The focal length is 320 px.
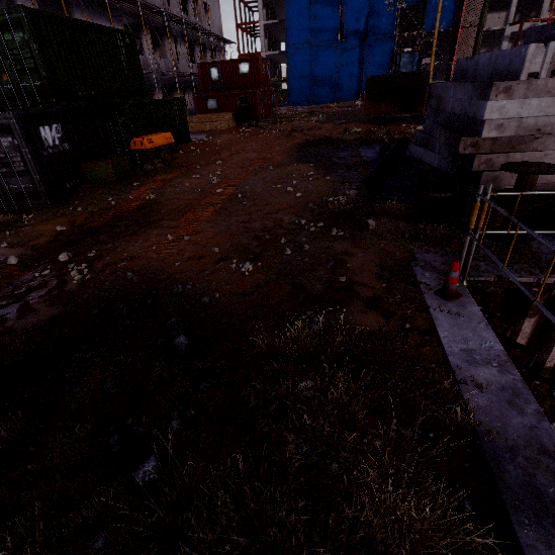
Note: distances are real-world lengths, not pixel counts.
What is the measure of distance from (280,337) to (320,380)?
0.80 metres

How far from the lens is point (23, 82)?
10.1m

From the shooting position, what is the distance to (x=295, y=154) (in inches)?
571

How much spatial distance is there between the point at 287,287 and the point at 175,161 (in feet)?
42.3

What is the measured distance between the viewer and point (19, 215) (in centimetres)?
885

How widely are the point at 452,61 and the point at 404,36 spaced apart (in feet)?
31.6

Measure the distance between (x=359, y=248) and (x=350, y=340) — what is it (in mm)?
2529

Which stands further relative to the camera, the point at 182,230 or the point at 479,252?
the point at 182,230

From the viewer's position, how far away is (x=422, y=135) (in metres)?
9.39

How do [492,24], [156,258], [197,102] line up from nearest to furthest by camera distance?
[156,258]
[197,102]
[492,24]

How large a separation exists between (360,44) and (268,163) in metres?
49.9

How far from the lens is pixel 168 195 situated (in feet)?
31.8

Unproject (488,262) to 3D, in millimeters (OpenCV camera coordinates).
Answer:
(3289, -231, 5236)

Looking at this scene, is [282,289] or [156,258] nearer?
[282,289]

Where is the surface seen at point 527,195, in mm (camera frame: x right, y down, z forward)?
(4432, -1454, 6018)

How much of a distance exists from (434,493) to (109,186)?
12.2 meters

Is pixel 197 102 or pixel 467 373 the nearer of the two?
pixel 467 373

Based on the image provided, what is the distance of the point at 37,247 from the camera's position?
7284mm

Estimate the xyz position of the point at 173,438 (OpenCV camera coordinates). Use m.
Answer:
(-0.90, 1.38, 2.71)

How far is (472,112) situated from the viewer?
6.69 m

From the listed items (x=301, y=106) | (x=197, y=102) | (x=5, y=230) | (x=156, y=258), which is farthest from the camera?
(x=301, y=106)

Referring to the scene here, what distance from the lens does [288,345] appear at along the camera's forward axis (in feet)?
11.6

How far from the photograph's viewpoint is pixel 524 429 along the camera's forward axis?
9.12ft
